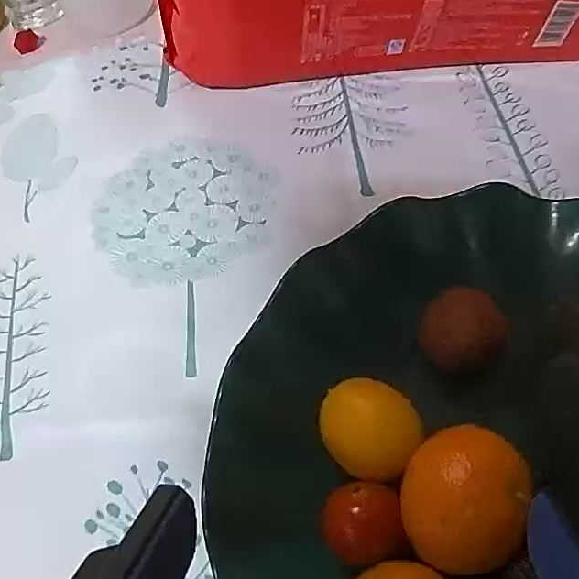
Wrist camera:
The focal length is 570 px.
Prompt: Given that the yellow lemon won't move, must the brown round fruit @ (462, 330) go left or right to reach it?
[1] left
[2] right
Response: [1]

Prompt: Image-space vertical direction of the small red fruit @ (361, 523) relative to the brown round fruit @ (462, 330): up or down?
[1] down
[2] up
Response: [1]

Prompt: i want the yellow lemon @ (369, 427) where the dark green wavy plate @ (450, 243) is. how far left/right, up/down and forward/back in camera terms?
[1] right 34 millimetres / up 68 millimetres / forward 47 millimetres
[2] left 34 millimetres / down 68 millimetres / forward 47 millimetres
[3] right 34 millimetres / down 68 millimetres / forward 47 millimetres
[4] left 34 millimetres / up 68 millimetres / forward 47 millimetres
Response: [1]

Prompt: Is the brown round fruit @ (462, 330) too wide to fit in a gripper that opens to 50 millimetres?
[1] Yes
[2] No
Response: [2]

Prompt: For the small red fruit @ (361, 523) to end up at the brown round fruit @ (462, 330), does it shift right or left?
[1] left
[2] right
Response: [2]

